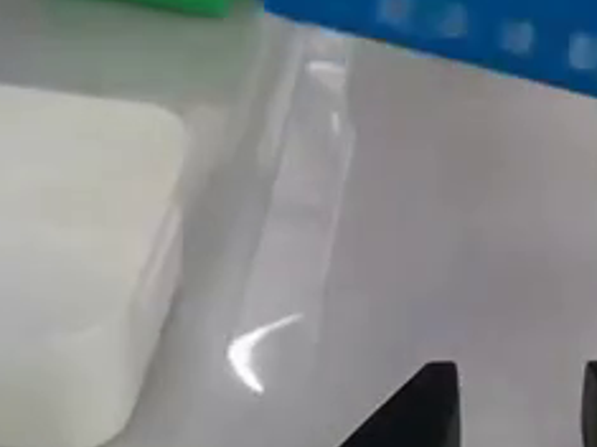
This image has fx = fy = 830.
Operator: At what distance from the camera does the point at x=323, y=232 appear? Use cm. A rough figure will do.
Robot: 46 cm
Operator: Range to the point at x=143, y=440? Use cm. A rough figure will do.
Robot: 36 cm
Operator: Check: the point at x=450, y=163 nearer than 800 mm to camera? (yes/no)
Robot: Yes
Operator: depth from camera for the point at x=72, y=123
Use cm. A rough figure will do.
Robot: 40 cm
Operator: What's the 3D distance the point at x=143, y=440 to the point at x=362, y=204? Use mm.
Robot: 185 mm
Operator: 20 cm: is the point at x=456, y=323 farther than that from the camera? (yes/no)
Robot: Yes
